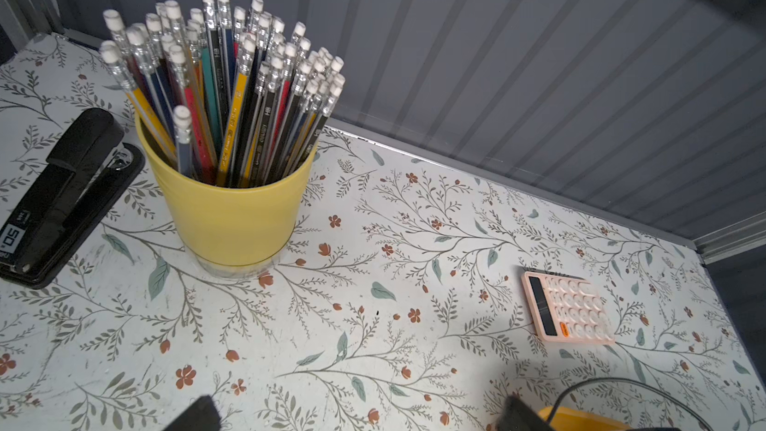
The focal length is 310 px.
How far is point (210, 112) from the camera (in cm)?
23.0
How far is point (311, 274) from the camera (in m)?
0.34
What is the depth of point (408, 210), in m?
0.42
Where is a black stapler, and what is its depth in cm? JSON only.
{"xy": [54, 198], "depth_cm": 25.4}
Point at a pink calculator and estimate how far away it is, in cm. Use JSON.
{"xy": [566, 310], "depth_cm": 40.8}
